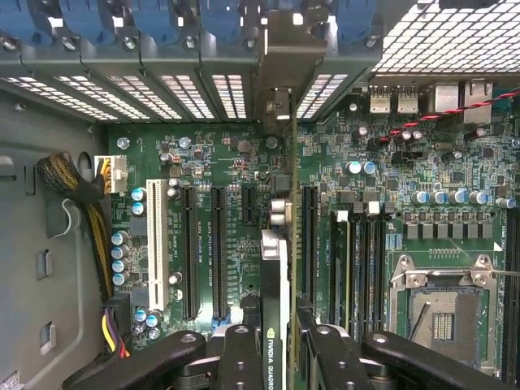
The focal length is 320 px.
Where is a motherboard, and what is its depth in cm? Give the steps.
Position in the image: (403, 247)
Endpoints: (112, 242), (507, 242)
Apparent size = 507 − 112 = 395 px
Real size ≈ 27.3 cm
Distance = focal length × real size / apparent size = 320 × 27.3 / 395 = 22.1 cm
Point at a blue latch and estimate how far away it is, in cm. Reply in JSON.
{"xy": [87, 16], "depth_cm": 9.5}
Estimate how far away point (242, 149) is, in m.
0.22
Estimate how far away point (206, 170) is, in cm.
21.8
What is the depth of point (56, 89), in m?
0.14
